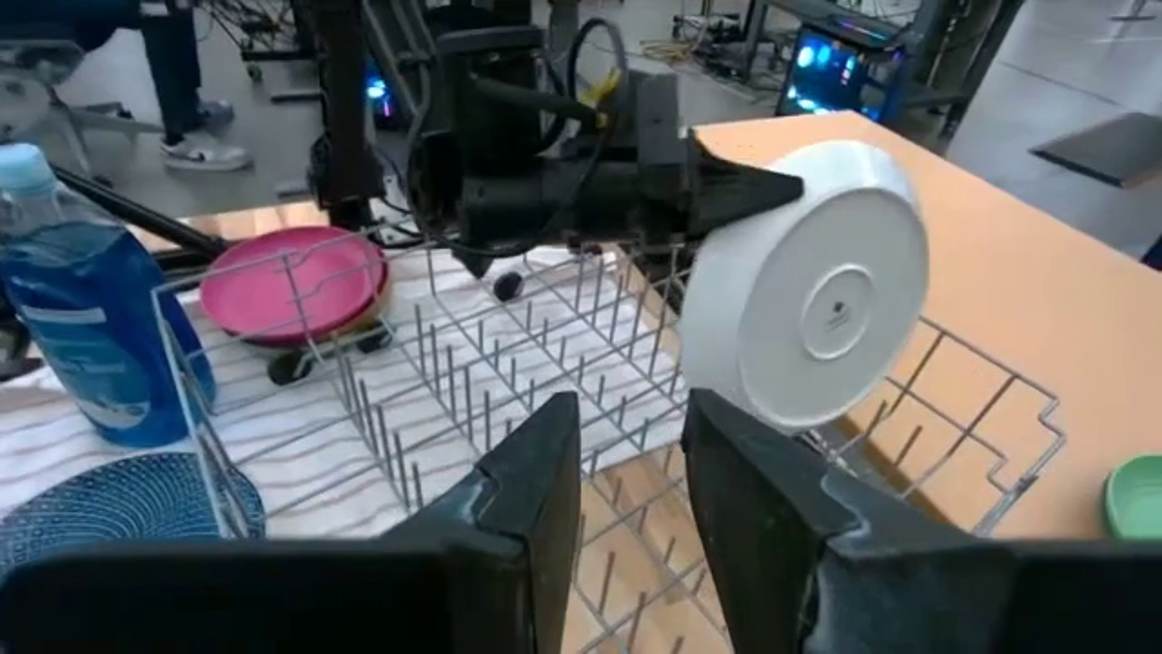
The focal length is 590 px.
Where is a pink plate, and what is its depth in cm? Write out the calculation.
Position in the image: (333, 257)
Opposite edges: (202, 284), (382, 284)
Size in pixels = 382 - 202 = 180 px
Physical size ~ 19.4 cm
Depth = focal length * physical size / size in pixels = 590 * 19.4 / 180 = 63.6 cm
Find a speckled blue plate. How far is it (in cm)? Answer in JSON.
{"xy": [138, 498], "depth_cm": 49.6}
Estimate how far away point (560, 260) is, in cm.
80.1
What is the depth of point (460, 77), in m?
0.332
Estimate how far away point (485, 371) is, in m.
0.658
